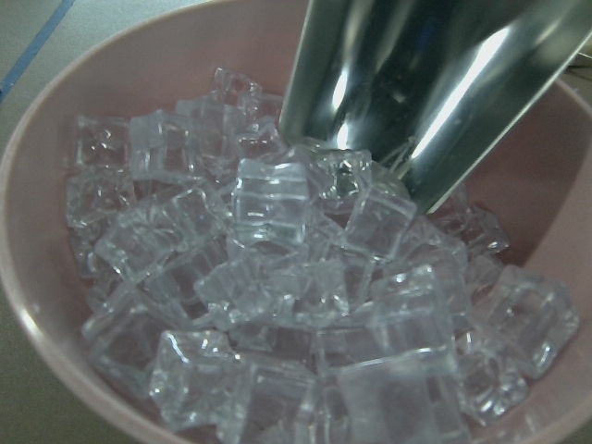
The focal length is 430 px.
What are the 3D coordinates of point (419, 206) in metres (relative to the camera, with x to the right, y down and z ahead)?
(0.052, -0.008, 0.183)

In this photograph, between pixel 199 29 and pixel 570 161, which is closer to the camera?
pixel 570 161

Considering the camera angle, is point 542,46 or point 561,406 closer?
point 561,406

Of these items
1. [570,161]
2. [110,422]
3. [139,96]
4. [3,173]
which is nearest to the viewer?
[110,422]

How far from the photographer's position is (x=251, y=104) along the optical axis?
212mm

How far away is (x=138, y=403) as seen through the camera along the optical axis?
0.317 feet

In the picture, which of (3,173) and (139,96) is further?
(139,96)

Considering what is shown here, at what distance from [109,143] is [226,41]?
7.6cm

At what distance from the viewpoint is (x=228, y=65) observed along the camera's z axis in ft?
0.700

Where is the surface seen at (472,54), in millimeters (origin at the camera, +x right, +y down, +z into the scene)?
(60, -58, 146)

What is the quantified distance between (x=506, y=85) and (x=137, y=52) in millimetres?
149

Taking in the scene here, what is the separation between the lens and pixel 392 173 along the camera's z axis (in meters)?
0.177

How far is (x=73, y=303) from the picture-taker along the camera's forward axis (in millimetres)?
132

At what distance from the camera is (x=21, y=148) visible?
0.465 feet

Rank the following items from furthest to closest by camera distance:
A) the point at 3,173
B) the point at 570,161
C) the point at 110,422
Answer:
the point at 570,161, the point at 3,173, the point at 110,422

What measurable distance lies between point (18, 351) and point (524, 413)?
204 mm

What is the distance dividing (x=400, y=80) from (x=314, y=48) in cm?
3.8

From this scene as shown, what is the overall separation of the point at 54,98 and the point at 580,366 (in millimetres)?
194

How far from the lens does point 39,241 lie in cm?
13.9

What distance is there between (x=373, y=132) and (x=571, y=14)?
0.073 m

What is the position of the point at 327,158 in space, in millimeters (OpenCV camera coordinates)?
(10, -22, 143)

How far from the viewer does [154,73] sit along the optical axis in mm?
195

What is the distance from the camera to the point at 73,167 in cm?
17.0
